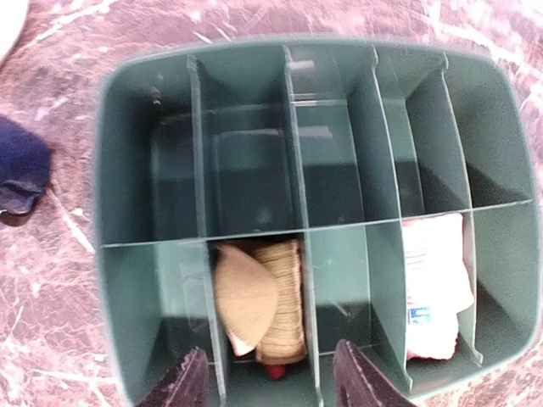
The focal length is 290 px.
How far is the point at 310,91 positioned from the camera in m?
0.23

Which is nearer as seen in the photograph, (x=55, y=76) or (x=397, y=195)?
(x=397, y=195)

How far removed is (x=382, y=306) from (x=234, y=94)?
19.9 cm

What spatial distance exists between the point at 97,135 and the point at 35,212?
162 mm

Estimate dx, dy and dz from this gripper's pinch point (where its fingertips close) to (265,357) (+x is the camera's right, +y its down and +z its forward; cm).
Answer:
(-0.2, 5.6, 9.6)

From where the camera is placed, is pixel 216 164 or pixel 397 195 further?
pixel 216 164

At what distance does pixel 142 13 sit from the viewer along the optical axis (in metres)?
0.25

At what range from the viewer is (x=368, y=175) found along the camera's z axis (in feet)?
0.68

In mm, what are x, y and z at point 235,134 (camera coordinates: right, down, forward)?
(-24, -59, 239)

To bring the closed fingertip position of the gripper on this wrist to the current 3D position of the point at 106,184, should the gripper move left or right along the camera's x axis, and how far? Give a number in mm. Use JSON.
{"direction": "left", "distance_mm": 98}

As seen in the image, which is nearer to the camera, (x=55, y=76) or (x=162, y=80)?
(x=162, y=80)

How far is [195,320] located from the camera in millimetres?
224

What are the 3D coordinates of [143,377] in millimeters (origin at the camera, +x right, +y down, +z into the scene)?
(-82, 118, 163)

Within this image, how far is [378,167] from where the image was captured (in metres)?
0.19

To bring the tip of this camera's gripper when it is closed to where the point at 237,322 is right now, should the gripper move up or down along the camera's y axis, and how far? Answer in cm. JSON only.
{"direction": "down", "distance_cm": 2.0}

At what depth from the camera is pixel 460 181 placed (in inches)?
6.75

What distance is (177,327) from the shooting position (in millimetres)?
224

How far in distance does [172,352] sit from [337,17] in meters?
0.36

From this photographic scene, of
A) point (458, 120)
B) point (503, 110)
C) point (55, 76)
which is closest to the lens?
point (503, 110)

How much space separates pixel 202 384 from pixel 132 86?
18.3 cm

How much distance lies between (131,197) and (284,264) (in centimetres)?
11.6

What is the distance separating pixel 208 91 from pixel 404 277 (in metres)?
0.18

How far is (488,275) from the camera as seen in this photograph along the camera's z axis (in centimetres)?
19.9

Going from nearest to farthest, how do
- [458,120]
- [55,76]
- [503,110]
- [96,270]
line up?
[96,270]
[503,110]
[458,120]
[55,76]

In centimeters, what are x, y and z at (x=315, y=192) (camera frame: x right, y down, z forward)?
(4.1, -1.0, 23.4)

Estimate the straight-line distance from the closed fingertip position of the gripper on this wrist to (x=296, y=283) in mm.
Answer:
96

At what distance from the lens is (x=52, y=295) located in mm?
225
